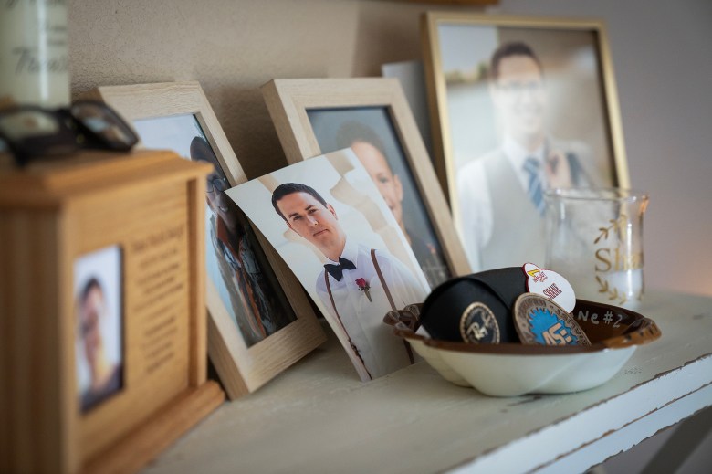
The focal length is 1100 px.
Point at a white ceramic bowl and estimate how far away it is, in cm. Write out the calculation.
Position in the image: (532, 357)
Edge pixels: (395, 332), (658, 335)
Span in pixels = √((658 − 395)² + (335 − 332)²) = 263 px
True span ≈ 15.1 cm
Depth = focal length × true span ÷ span in pixels = 1100 × 15.1 ÷ 263 = 63.2 cm
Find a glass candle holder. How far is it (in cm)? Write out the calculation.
Position in the image: (598, 242)
Edge pixels: (576, 189), (625, 307)
Span in pixels = √((625 − 576)² + (307 − 189)²) = 128 px
True span ≈ 9.2 cm
Depth = focal length × true span ÷ span in pixels = 1100 × 9.2 ÷ 128 = 79.1 cm
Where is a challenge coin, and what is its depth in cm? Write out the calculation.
Position in the image: (546, 322)
Edge pixels: (514, 307), (590, 343)
Span in pixels = √((590 − 514)² + (343 − 307)²) = 84 px
True span ≈ 5.0 cm
Depth = focal length × true span ÷ span in pixels = 1100 × 5.0 ÷ 84 = 65.5 cm
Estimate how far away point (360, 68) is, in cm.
90.1
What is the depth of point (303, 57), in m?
0.849
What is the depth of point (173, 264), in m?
0.596
